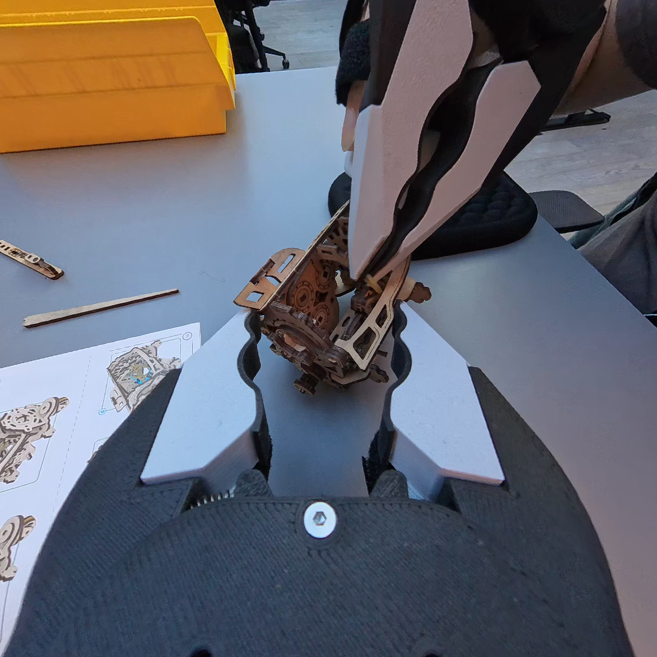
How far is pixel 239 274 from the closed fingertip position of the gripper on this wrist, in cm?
10.6

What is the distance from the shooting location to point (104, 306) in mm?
203

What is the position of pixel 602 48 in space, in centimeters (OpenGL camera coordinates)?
(23.5, 24.1, -23.7)

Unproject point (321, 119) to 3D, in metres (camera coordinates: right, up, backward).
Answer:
(-0.010, 0.286, -0.376)

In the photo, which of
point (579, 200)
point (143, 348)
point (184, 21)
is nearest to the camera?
point (143, 348)

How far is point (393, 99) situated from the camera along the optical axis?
9.5 cm

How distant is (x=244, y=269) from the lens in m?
0.23

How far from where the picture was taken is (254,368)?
0.347 feet

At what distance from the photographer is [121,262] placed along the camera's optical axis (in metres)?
0.23

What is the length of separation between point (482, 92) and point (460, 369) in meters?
0.10

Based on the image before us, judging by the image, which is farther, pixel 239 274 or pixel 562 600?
pixel 239 274

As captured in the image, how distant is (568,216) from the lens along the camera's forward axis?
45.7 centimetres

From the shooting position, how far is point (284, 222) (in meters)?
0.26

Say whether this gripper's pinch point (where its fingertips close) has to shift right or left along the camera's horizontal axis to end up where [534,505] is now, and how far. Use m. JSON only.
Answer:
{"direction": "right", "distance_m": 0.042}

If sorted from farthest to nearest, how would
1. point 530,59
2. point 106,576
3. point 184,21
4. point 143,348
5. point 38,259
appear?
point 184,21, point 38,259, point 143,348, point 530,59, point 106,576

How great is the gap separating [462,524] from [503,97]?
5.67 inches

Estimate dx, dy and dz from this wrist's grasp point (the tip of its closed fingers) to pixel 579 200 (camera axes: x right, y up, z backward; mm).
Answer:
(444, 213, -334)

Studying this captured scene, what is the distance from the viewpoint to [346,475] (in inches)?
5.81

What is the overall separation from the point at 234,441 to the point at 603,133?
119.57 inches

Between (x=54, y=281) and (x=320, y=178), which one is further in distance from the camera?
(x=320, y=178)

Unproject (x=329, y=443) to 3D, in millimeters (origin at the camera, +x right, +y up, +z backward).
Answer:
(1, -65, -156)

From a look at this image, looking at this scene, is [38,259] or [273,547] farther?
[38,259]

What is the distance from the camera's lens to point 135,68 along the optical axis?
28.1cm

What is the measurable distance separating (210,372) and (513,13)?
165 mm

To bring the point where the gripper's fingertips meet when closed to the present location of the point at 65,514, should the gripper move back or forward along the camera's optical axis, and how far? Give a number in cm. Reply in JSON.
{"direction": "back", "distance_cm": 9.8}

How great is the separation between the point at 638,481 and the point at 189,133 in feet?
1.66

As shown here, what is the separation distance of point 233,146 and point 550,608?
42.3 centimetres
